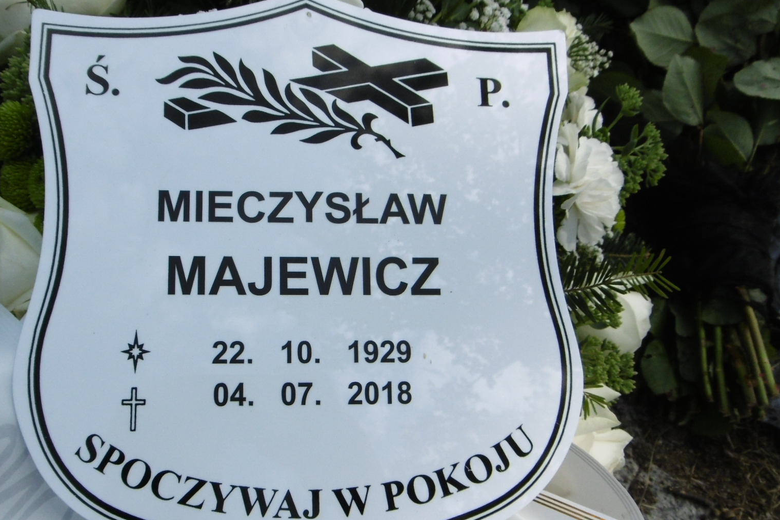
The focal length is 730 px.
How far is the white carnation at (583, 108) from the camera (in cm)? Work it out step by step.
Endpoints: (581, 87), (581, 131)
Real size ≈ 2.5 cm
Size in pixels = 131 − 87 = 44 px
Depth = focal length × real size / size in pixels = 730 × 2.5 / 44 = 41.5 cm
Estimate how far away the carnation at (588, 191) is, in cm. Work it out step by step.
Endpoints: (576, 126), (565, 250)
Real size ≈ 6.8 cm
Size in pixels = √((576 − 565)² + (250 − 126)²) = 124 px
Depth = focal length × real size / size in pixels = 730 × 6.8 / 124 = 40.0 cm
